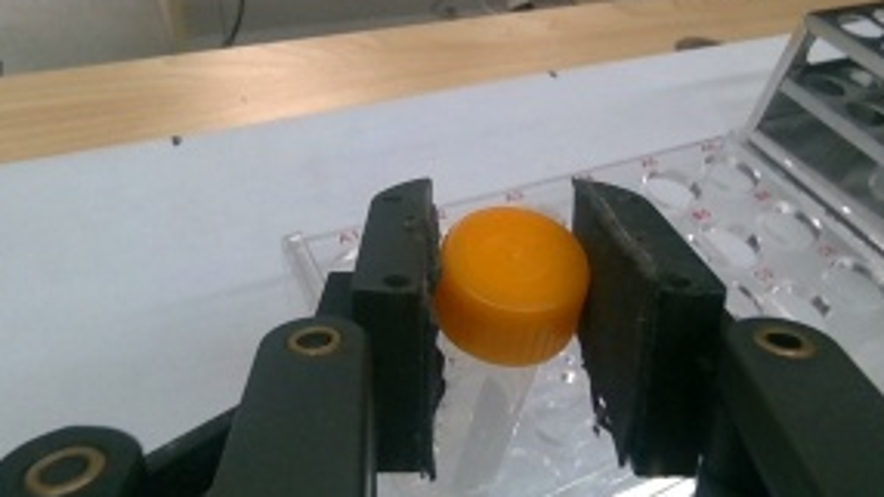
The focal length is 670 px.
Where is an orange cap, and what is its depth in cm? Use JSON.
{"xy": [514, 273], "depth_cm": 8.6}
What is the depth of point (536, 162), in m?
0.312
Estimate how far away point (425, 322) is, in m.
0.078
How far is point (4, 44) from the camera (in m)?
1.567
